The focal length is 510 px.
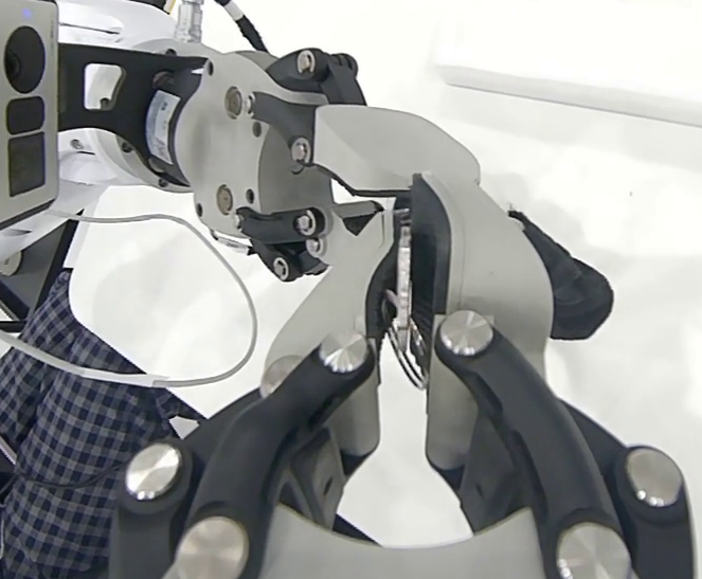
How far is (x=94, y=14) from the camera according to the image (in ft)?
0.886

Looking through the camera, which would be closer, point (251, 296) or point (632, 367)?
point (632, 367)

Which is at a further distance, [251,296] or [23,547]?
[23,547]

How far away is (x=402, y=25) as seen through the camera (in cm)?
46.3

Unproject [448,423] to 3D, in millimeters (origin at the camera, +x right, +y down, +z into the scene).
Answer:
(17, 24, 92)

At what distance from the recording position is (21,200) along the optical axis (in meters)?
0.164

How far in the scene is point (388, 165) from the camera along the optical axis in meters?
0.146

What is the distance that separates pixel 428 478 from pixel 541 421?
383 millimetres

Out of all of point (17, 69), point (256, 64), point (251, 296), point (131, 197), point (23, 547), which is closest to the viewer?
point (17, 69)

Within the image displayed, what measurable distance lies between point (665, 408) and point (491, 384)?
332 mm

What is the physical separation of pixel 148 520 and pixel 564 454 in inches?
2.11

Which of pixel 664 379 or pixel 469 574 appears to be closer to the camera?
pixel 469 574

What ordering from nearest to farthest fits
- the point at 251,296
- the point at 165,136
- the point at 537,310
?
1. the point at 537,310
2. the point at 165,136
3. the point at 251,296

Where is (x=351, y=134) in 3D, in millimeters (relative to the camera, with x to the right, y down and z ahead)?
(-1, -46, 151)

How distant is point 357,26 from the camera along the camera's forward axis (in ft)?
1.616

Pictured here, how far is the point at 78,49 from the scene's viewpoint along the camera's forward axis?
0.204 metres

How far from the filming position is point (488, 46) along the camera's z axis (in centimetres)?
37.9

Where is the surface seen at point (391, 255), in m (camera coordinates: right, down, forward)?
(0.009, -0.007, 0.119)

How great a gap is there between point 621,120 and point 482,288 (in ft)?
1.113

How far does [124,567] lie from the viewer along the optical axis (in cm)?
6.8

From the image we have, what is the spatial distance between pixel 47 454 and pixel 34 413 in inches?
3.39

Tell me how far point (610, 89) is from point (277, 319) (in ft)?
1.188

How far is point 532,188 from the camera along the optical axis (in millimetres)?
392
